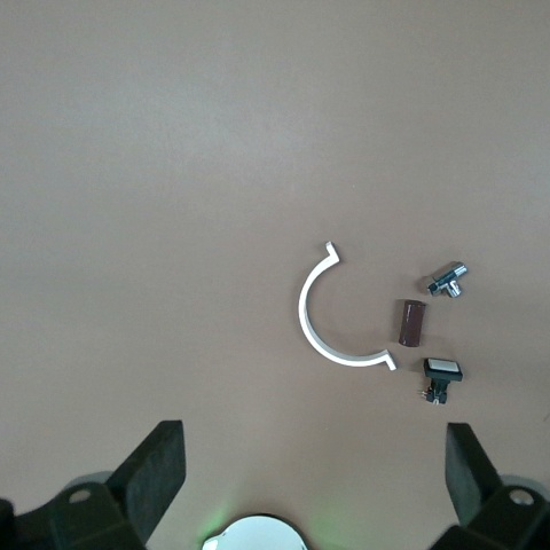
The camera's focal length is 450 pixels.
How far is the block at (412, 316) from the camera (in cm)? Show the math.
True size ≈ 6.5 cm
Opposite edges: (409, 346), (415, 300)
Size in pixels = √((415 - 409)² + (346 - 300)²) = 46 px
Depth = focal length · true size / size in pixels = 450 · 6.5 / 46 = 63.6 cm
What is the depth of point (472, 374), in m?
0.647
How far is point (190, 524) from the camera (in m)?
0.705
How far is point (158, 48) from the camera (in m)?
0.579
